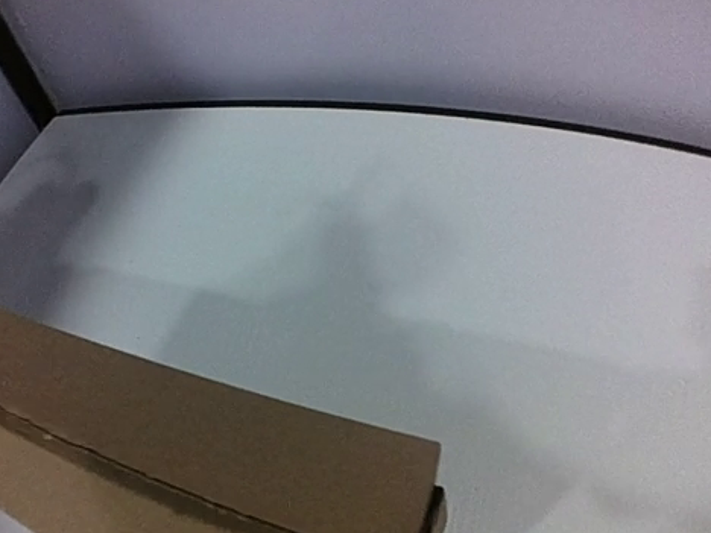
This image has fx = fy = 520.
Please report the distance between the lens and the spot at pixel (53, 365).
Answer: Around 0.156 metres.
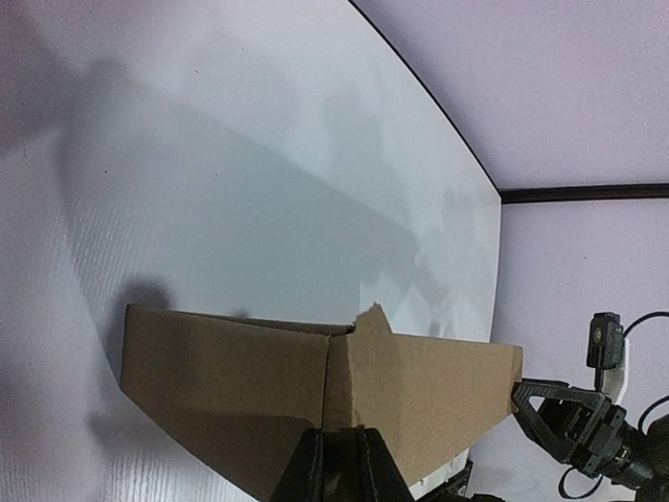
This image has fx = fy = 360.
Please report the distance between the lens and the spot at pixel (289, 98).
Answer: Around 0.297 metres.
